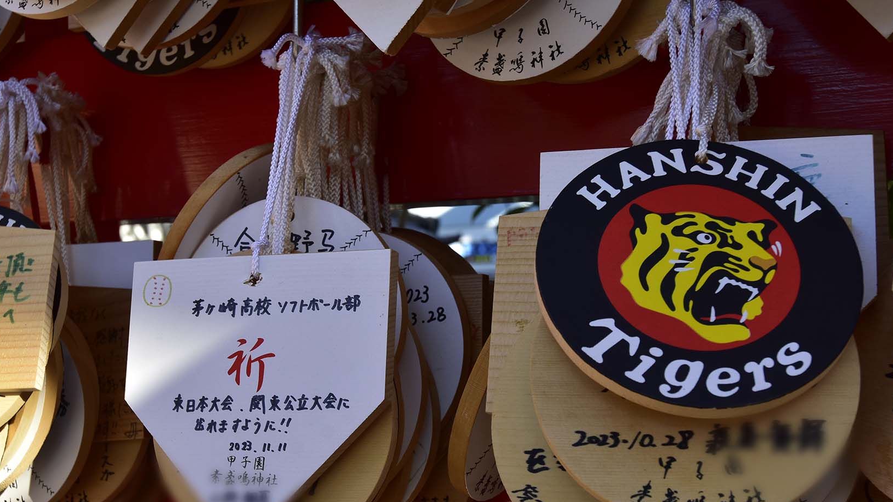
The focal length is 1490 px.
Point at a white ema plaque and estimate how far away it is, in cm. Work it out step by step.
Position in the image: (259, 371)
Endpoints: (177, 468), (374, 250)
Apparent size = √((374 − 177)² + (468 − 250)²) = 294 px
Actual size ≈ 9.4 cm
Distance = focal length × actual size ÷ apparent size = 1490 × 9.4 ÷ 294 = 47.6 cm
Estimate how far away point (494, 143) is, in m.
0.57
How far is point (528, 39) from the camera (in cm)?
51.3
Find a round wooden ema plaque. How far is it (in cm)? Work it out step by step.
Position in the image: (699, 278)
Endpoints: (538, 246), (859, 309)
Apparent size = √((859 − 538)² + (309 − 246)²) = 327 px
Actual size ≈ 9.3 cm
Distance = focal length × actual size ÷ apparent size = 1490 × 9.3 ÷ 327 = 42.4 cm
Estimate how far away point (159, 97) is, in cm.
64.8
